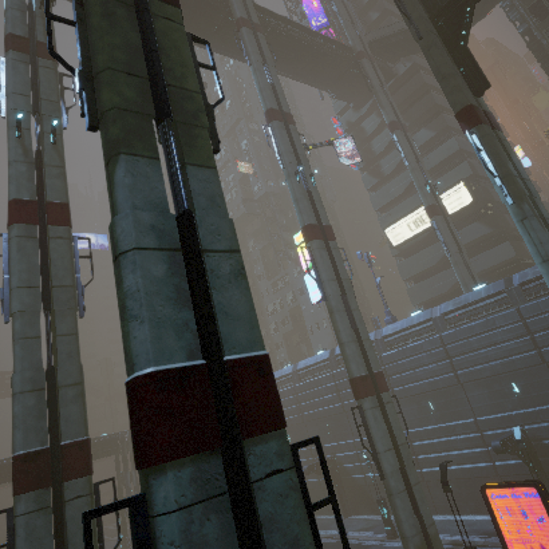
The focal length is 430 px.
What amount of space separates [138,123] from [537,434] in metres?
30.9

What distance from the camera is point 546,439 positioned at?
2822 cm

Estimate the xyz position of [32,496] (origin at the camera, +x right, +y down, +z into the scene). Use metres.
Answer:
(-7.17, 6.47, 13.01)

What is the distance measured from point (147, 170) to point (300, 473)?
533 cm

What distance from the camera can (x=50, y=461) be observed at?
13.5 meters

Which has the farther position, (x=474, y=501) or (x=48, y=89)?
(x=474, y=501)

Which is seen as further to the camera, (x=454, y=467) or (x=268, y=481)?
(x=454, y=467)

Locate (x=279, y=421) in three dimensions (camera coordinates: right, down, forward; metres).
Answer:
(0.05, 2.11, 6.50)

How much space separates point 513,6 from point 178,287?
48.6 meters

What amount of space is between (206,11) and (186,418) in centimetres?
3740

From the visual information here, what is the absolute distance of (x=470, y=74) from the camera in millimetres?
18941

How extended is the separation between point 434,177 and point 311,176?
24912 mm

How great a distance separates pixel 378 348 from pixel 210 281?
33416 millimetres

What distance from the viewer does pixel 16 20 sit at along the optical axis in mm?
18965

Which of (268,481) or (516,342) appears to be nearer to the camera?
(268,481)

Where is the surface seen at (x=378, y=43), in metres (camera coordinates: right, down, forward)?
(10.67, -24.02, 42.78)

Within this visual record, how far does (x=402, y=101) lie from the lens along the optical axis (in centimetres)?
4823

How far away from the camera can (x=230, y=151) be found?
75.5m

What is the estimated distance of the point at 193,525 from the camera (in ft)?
17.3

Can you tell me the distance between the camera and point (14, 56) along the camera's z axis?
59.5 ft

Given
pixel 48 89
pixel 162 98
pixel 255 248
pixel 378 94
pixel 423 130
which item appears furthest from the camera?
pixel 255 248

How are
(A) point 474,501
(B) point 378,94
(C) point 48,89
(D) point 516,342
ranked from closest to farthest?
(C) point 48,89 < (D) point 516,342 < (A) point 474,501 < (B) point 378,94

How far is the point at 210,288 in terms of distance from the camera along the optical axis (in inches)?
265
